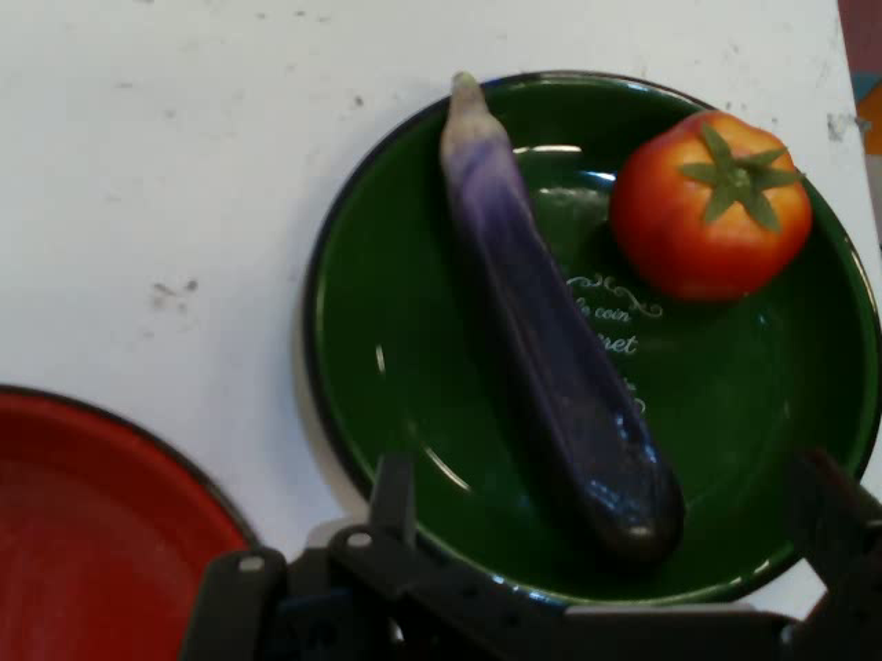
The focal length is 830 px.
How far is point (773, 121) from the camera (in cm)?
40.3
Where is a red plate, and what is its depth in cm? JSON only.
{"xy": [115, 523], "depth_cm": 29.5}
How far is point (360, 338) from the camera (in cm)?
32.4
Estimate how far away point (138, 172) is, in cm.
36.0
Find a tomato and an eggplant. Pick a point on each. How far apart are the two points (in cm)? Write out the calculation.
Tomato: pixel (709, 205), depth ≈ 30.9 cm
Eggplant: pixel (598, 450), depth ≈ 29.5 cm
Offset in the image plane ≈ 9.9 cm
Depth offset = 30.9 - 29.5 = 1.4 cm
Total distance = √(offset in the image plane² + depth offset²) = √(9.9² + 1.4²) = 10.0 cm
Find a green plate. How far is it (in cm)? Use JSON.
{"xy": [742, 384], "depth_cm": 34.8}
